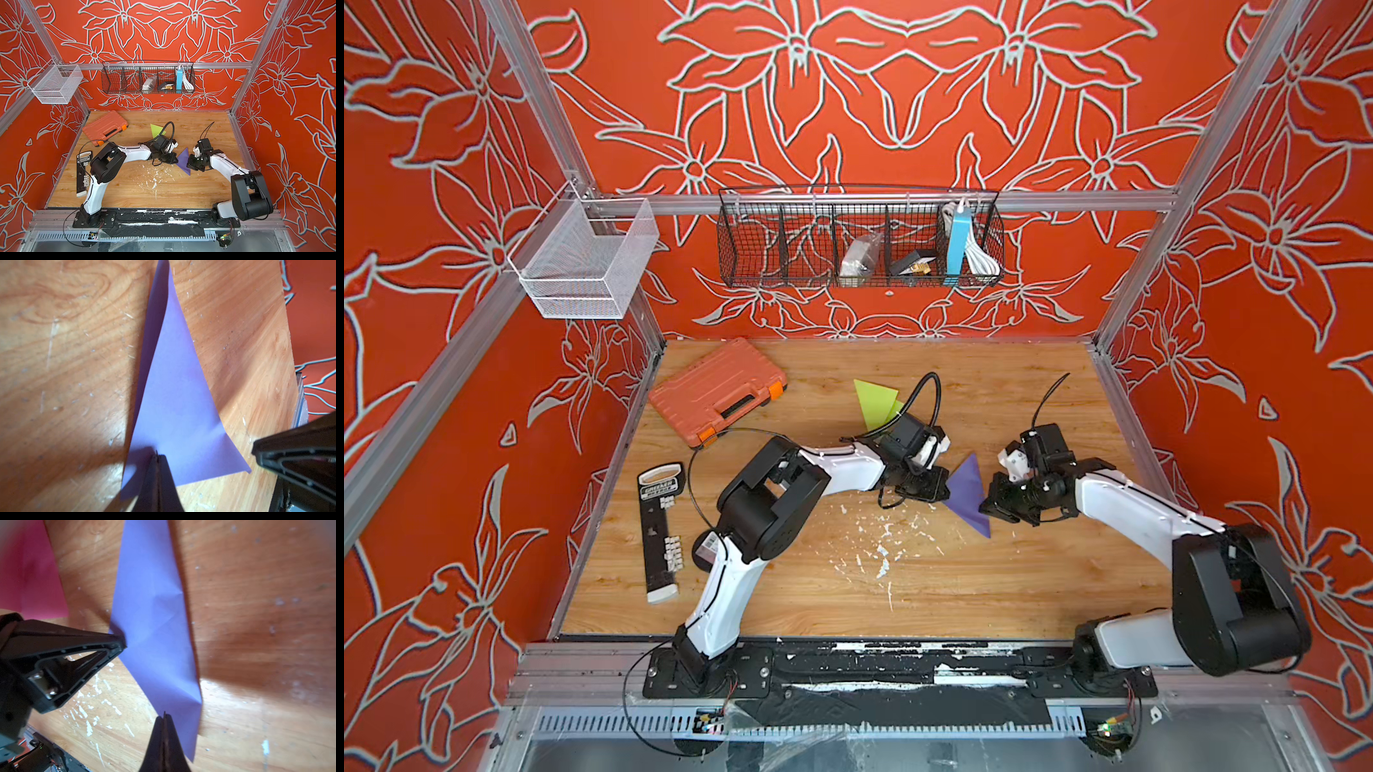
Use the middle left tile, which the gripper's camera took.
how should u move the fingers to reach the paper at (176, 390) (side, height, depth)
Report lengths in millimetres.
15mm to the right; 35mm up; 30mm forward.
